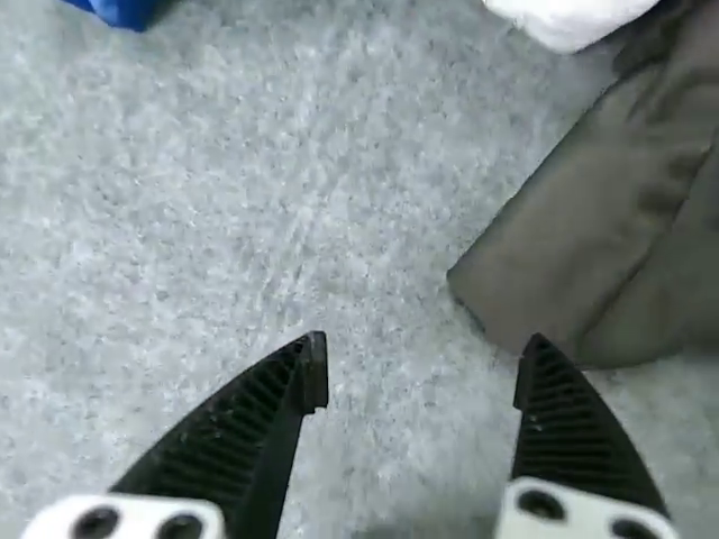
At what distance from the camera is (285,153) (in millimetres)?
179

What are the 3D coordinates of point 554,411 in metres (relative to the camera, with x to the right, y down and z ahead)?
(0.039, 0.028, 0.096)

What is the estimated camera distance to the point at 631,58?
0.170 meters

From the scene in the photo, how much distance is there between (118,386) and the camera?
0.631 feet

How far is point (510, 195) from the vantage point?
18.3cm

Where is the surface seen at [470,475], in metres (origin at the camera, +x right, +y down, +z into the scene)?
(0.048, 0.082, 0.198)

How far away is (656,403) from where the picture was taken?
0.632 ft

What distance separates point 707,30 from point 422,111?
0.090 metres

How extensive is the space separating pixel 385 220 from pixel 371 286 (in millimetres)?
25

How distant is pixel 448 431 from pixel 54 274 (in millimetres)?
158

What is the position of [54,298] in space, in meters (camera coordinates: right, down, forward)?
(-0.109, 0.013, 0.191)

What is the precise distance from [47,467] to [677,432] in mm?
244

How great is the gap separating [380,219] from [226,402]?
0.103m

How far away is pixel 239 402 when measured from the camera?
0.333ft

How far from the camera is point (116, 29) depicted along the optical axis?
178 mm

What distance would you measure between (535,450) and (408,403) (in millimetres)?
108

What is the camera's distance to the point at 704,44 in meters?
0.158

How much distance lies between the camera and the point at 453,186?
18.4 cm
